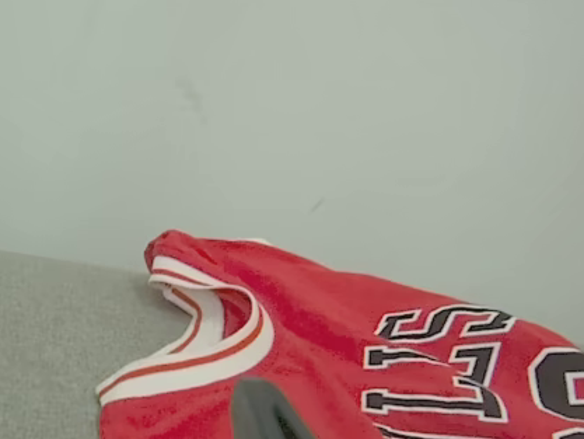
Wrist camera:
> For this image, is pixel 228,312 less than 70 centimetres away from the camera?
yep
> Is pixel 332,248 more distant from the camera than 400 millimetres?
yep
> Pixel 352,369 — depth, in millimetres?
359
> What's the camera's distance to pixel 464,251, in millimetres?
831
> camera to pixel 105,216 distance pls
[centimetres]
67.7
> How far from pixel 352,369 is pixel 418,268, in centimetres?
47.2
